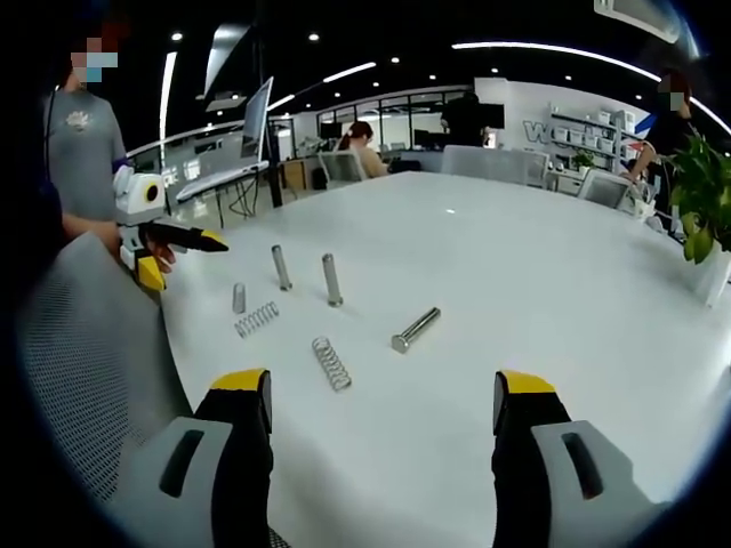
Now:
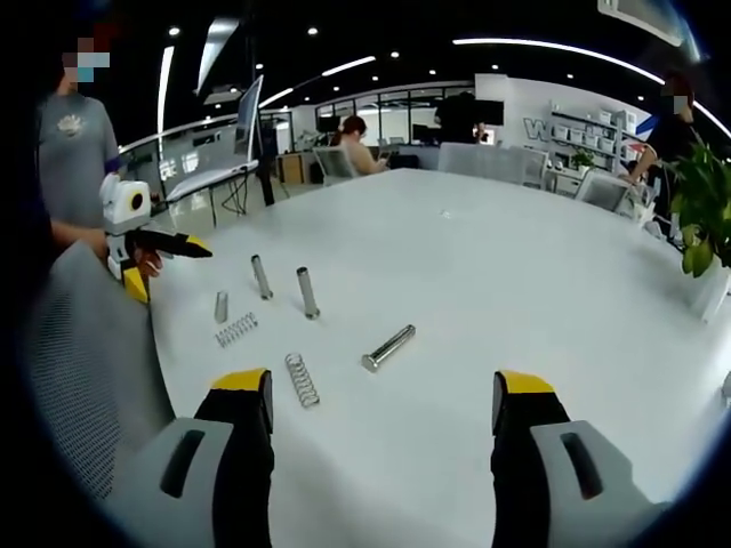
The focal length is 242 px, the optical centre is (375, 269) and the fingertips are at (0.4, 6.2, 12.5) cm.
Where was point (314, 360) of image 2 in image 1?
[341, 344]
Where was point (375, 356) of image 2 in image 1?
[405, 336]
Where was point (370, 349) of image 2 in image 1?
[399, 331]
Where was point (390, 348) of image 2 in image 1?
[419, 328]
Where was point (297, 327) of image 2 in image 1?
[320, 314]
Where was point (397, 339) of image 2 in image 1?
[424, 320]
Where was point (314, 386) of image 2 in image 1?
[345, 368]
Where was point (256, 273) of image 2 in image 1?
[276, 263]
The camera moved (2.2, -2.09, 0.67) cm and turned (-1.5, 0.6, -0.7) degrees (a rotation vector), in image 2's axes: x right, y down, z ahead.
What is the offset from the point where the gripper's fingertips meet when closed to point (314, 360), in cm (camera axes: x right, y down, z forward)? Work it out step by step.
Match in image 1: (341, 344)
Lens distortion: too large to triangulate
Depth ≈ 20.5 cm
Right of the camera ≈ -5.5 cm
Down from the camera ≈ 8.3 cm
From the fingertips = (right, down, depth) − fingertips = (-5.5, 8.3, 20.5) − (0.4, 6.2, 12.5) = (-5.9, 2.1, 8.0) cm
Between the fingers? no
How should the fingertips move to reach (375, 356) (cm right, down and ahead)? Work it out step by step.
Match in image 1: (405, 336)
Lens distortion: too large to triangulate
Depth ≈ 20.0 cm
Right of the camera ≈ 0.0 cm
Down from the camera ≈ 7.6 cm
From the fingertips = (right, down, depth) − fingertips = (0.0, 7.6, 20.0) − (0.4, 6.2, 12.5) = (-0.4, 1.4, 7.5) cm
Between the fingers? no
